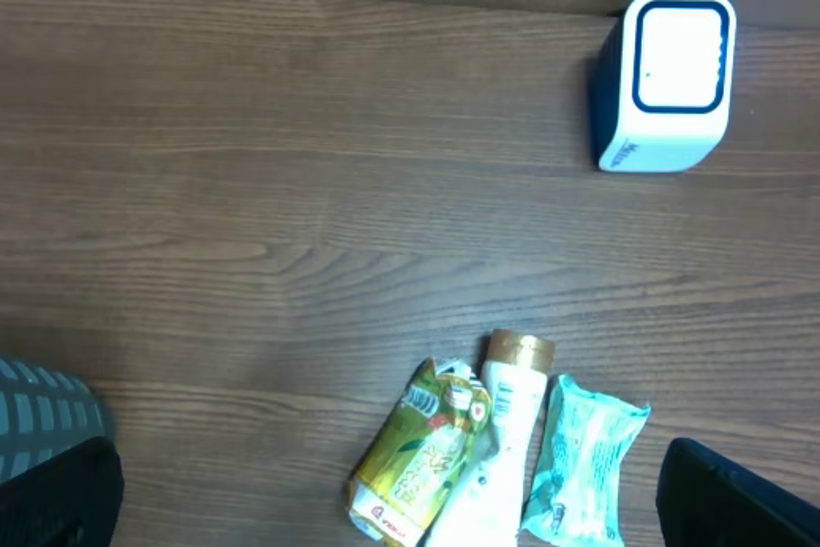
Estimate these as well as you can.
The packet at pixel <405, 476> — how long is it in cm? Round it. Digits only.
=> 14
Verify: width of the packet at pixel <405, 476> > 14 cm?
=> no
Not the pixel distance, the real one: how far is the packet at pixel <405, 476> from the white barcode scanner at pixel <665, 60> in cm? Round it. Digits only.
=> 37
